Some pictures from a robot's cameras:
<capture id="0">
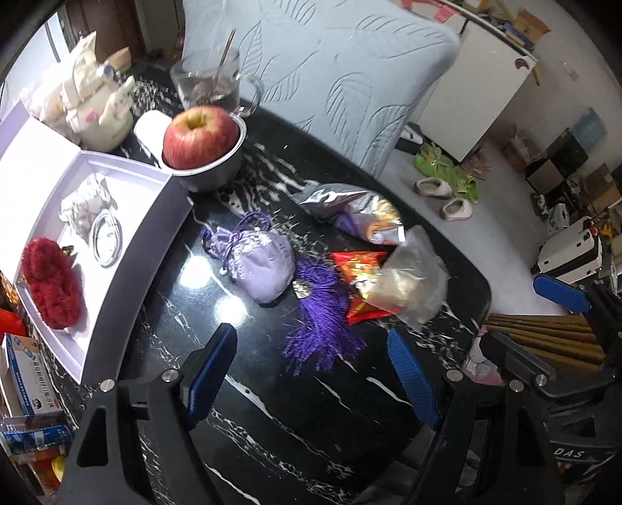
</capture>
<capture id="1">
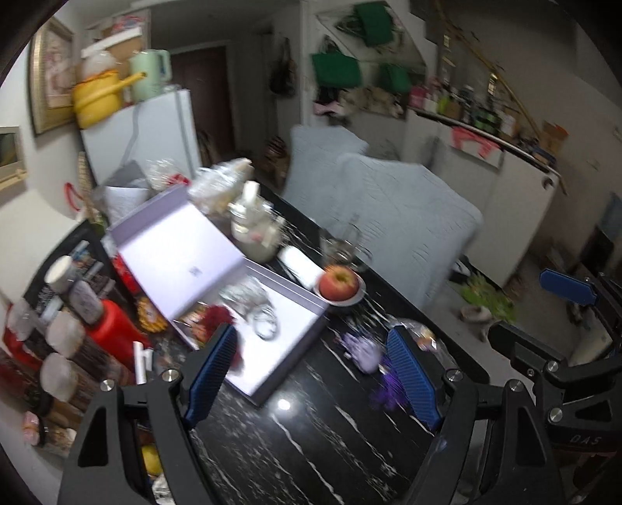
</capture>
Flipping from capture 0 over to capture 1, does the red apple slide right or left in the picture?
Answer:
Right
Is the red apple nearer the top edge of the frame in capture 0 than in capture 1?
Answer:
Yes
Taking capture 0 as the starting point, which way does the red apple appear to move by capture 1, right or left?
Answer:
Right
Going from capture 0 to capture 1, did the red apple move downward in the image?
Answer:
Yes
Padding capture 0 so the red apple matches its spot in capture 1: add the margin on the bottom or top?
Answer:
Top
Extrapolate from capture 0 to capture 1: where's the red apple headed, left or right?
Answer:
Right
